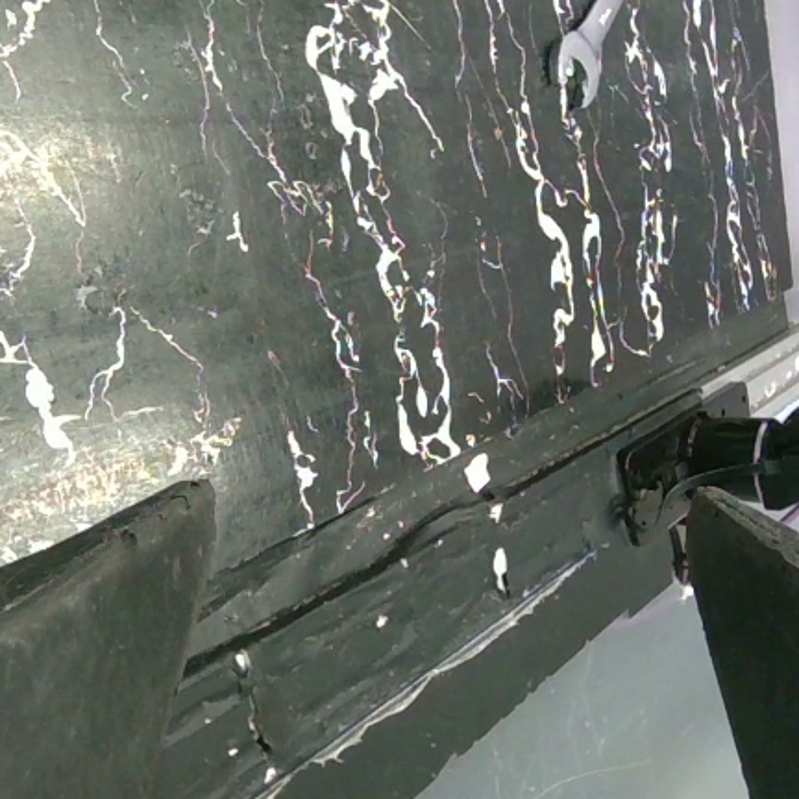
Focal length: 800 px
[INFO] fingertip-to-wrench lateral offset: right: 8.2 cm
[INFO] jaw tips to the wrench forward along the approach axis: 41.3 cm
